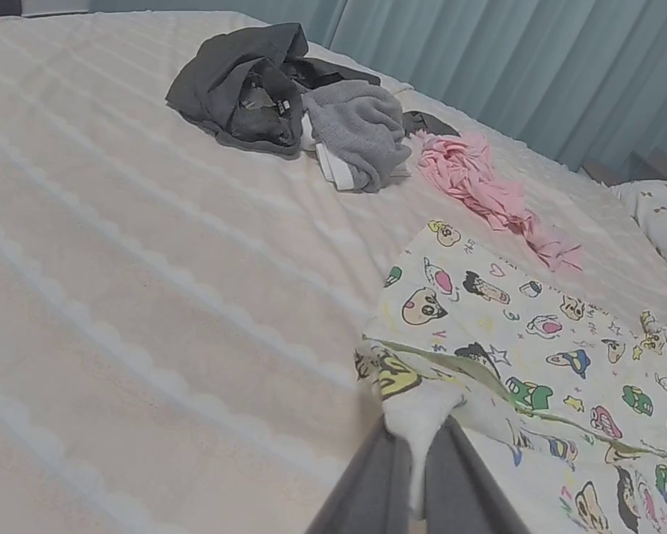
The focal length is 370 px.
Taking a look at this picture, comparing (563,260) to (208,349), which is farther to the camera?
(563,260)

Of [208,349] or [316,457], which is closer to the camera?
[316,457]

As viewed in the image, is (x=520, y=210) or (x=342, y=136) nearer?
(x=342, y=136)

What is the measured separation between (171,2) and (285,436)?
7.198 feet

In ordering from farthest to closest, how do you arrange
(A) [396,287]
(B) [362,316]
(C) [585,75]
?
(C) [585,75], (A) [396,287], (B) [362,316]

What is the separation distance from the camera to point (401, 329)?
32.0 centimetres

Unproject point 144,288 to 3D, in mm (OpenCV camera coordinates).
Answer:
(-146, 18, 281)

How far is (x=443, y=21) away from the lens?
1.307 m

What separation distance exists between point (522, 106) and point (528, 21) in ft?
1.225

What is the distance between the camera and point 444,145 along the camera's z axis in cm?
62.1

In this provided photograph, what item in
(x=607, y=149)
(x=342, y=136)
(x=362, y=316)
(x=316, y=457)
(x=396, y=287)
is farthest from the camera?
(x=607, y=149)

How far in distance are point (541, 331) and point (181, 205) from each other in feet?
1.343

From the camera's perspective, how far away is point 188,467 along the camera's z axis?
0.199 metres

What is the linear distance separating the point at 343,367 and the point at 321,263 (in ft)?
0.374

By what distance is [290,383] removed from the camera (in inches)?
10.35

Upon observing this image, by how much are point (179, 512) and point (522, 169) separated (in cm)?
102.0

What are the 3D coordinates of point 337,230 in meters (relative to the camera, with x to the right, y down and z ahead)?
(0.003, -0.039, 0.408)

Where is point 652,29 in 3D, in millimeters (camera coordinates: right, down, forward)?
(1311, -996, 997)

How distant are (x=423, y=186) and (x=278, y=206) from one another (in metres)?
0.280

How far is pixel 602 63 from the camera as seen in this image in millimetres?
1156

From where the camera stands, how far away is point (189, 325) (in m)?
0.271

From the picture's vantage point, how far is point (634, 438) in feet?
0.929

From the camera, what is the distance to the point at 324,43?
151.1 cm
